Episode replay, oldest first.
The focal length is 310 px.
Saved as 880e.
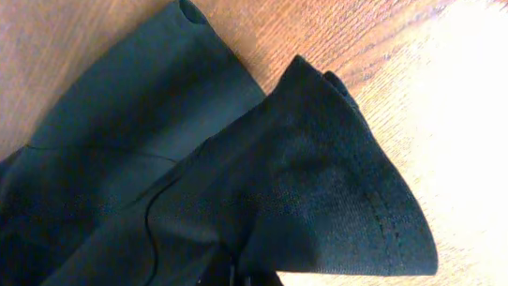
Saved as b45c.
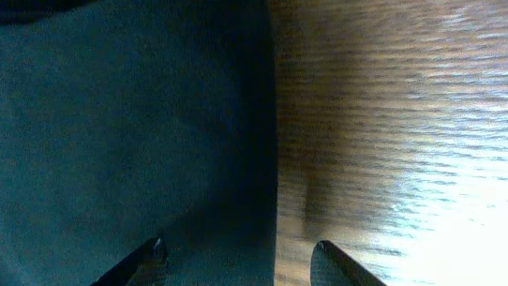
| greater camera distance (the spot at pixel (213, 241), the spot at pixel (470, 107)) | the spot at pixel (213, 241) |
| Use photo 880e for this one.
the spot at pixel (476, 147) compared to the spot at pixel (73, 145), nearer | the spot at pixel (476, 147) |
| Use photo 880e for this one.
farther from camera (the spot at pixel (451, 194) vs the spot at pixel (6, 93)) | the spot at pixel (6, 93) |
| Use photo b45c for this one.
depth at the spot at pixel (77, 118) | 0.113 m |
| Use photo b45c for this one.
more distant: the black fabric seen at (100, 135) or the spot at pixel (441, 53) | the black fabric seen at (100, 135) |
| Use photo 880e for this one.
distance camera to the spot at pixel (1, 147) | 0.283 m |
